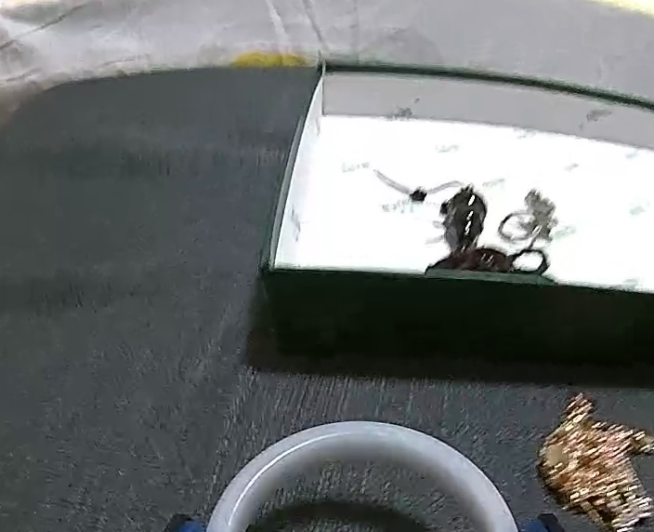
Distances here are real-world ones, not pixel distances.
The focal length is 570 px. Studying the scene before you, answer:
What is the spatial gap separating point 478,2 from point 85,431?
0.48m

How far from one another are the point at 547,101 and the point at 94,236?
27.0 centimetres

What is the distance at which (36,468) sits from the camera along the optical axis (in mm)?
150

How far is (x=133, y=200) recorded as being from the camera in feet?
0.88

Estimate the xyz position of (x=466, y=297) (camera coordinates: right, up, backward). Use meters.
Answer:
(0.041, -0.009, -0.167)

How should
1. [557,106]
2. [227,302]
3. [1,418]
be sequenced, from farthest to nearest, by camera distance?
[557,106] → [227,302] → [1,418]

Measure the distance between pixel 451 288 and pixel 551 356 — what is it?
0.156ft

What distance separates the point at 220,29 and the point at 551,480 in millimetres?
508

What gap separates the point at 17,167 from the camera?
0.31 metres

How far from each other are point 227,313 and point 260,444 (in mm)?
58

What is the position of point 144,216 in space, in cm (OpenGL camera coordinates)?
(-8.4, 2.5, -25.5)

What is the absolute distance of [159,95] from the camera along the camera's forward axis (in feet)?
1.40

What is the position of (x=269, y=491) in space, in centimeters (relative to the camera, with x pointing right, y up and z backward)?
(-1.3, -5.0, -12.0)

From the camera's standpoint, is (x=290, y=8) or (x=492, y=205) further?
(x=290, y=8)

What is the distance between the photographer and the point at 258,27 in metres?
0.52

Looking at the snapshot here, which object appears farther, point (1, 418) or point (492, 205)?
point (492, 205)

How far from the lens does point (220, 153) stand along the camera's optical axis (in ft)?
0.99

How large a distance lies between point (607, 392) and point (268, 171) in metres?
0.19

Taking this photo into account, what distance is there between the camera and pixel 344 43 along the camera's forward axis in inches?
20.06

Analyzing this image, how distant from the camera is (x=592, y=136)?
0.34 metres

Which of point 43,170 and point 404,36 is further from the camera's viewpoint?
point 404,36

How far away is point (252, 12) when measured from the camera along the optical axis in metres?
0.52

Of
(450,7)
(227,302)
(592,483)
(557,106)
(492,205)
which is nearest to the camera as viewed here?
(592,483)
